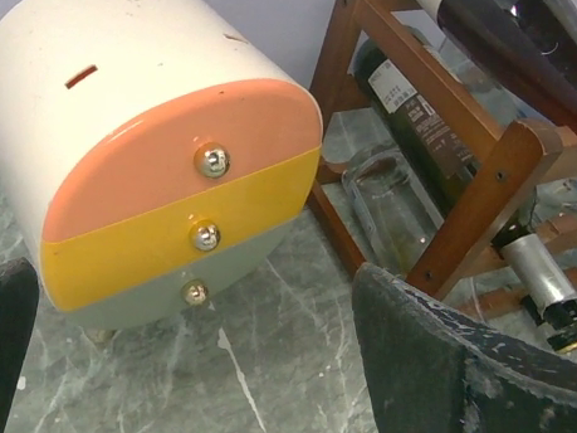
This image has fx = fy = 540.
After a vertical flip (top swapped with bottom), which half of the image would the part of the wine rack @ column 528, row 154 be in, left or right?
right
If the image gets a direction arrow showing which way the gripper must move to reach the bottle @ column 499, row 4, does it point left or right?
right
